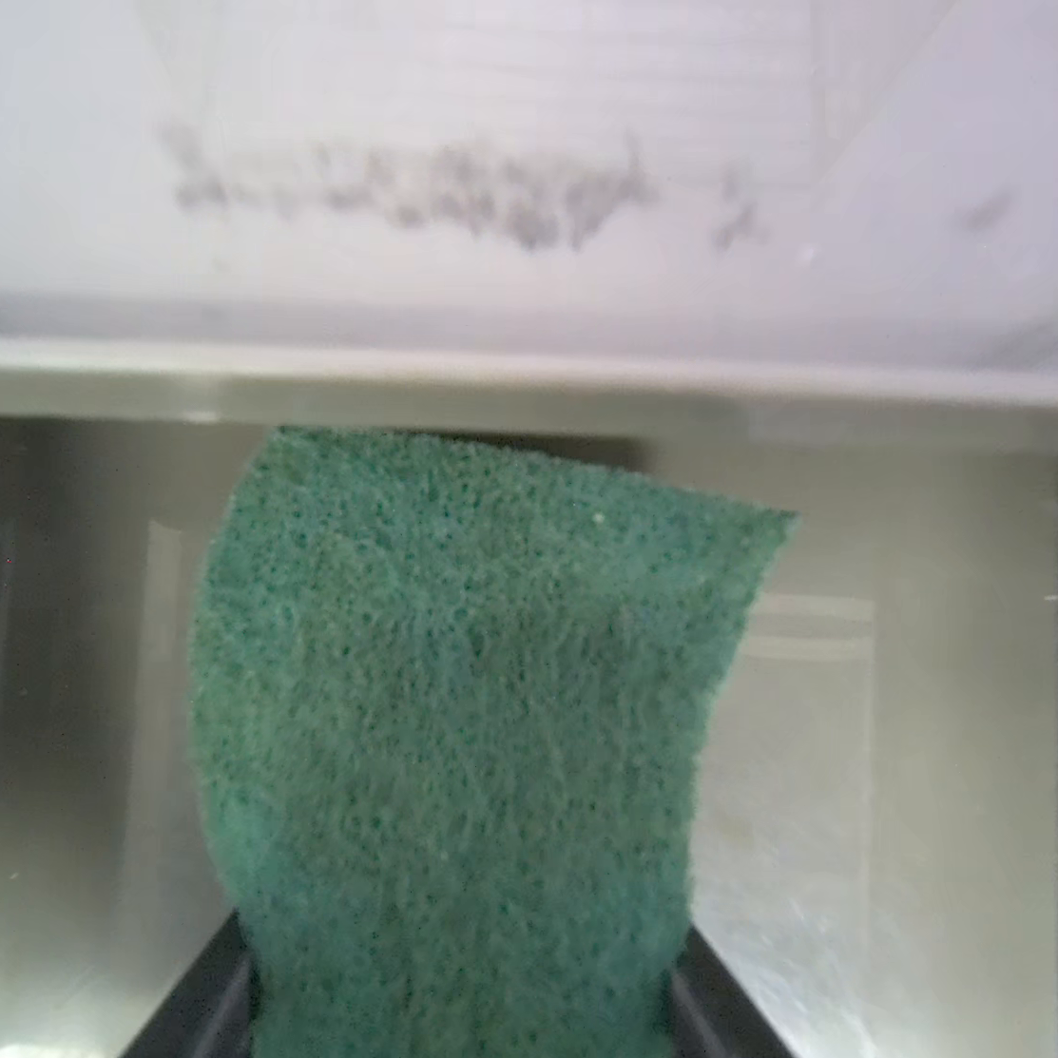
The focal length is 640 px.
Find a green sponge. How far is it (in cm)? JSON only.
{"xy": [471, 615], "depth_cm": 7.9}
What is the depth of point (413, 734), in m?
0.080
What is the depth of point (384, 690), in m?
0.080
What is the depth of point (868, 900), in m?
0.111
